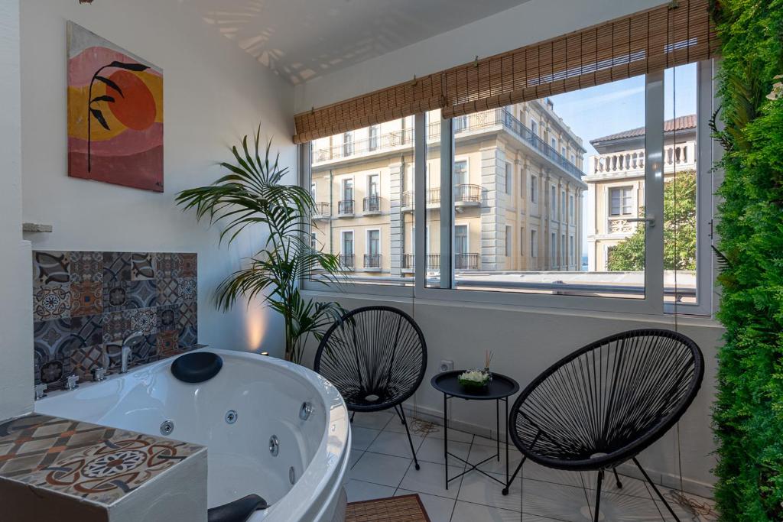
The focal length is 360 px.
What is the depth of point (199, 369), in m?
2.06
